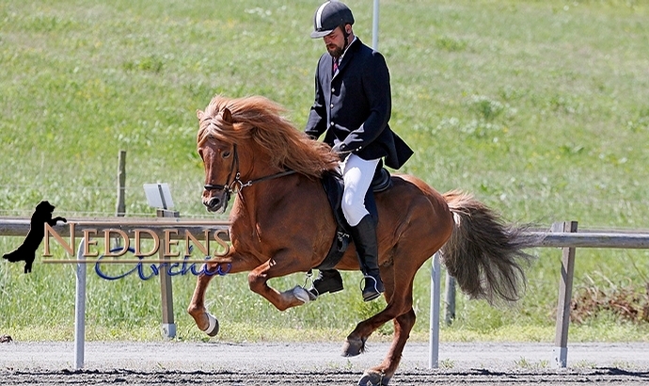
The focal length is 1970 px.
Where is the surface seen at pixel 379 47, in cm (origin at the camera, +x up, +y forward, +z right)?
(493, 6694, 187)

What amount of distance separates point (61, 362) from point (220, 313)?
16.6 feet

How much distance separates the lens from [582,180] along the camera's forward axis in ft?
142

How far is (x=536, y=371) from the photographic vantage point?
1637 centimetres

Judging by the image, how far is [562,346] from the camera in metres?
17.6

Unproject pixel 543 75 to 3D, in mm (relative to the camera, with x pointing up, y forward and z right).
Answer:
(4032, 68000, 7530)

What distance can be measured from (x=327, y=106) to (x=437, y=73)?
166ft

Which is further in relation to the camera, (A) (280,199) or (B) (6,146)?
(B) (6,146)

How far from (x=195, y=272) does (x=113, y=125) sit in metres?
31.7

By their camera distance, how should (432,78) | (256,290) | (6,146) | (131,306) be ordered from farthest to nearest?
(432,78), (6,146), (131,306), (256,290)

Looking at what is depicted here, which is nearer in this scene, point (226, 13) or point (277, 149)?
point (277, 149)

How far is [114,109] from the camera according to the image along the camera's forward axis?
159 ft

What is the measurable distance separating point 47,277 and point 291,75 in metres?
37.7

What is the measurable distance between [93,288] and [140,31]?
46.0m

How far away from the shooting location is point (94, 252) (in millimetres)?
16422

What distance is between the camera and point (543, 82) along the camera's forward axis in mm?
66375

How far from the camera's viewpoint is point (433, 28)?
259 feet

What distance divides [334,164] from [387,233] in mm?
852

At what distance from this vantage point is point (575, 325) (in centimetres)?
2289

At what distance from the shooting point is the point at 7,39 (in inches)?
2363

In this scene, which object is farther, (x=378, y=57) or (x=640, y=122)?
(x=640, y=122)

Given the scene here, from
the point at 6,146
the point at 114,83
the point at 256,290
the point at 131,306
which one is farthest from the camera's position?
the point at 114,83

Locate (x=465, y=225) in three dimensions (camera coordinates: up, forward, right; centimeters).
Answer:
(-27, 1642, 117)
